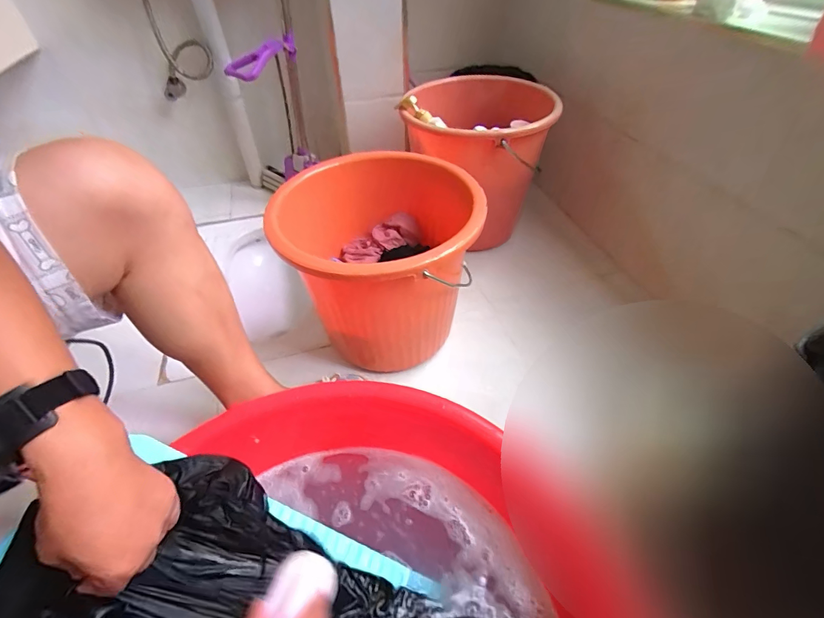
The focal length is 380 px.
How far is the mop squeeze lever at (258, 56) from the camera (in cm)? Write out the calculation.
Edges: (226, 76), (293, 36)
Real size ≈ 16.9 cm
Size in the image = √((293 - 226)² + (76 - 36)²) = 78 px
Distance = focal length × real size / size in the image = 380 × 16.9 / 78 = 82.3 cm
